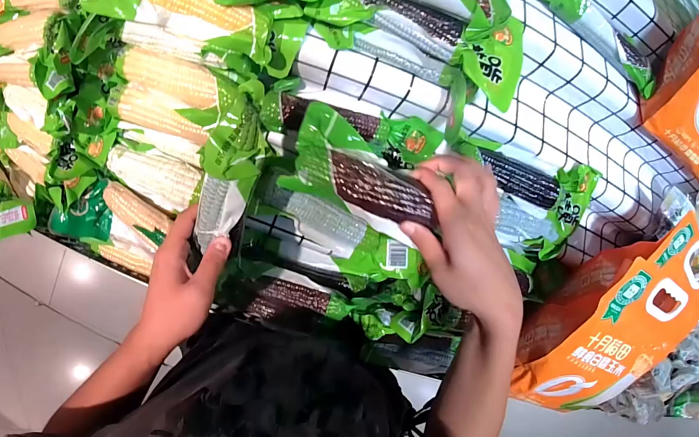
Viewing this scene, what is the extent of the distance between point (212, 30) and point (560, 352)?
56.4cm

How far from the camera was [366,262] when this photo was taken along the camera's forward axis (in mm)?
516

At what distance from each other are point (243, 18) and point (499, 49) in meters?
0.267

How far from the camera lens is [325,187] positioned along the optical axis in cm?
36.2

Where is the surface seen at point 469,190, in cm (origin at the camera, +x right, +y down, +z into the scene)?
(11.3, -2.6, 33.7)

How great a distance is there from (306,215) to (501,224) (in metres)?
0.254

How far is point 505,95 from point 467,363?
27.2cm

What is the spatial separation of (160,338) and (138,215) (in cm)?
19.2

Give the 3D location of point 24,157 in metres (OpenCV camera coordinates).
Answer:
(-0.478, -0.094, 0.396)

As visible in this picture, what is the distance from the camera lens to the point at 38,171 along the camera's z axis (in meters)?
0.395

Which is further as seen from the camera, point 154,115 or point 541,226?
point 541,226

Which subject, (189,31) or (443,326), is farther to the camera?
(443,326)

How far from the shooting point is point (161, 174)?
421mm

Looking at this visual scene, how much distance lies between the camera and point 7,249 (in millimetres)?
1095

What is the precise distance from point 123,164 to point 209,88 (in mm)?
165

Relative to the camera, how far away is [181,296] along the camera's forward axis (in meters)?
0.305

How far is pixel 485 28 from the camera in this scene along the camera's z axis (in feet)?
1.060

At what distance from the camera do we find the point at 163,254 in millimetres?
317

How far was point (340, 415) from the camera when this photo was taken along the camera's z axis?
0.323 metres

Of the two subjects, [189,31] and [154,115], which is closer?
[189,31]

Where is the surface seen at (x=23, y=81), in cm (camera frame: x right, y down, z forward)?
(-40.8, -18.3, 32.0)
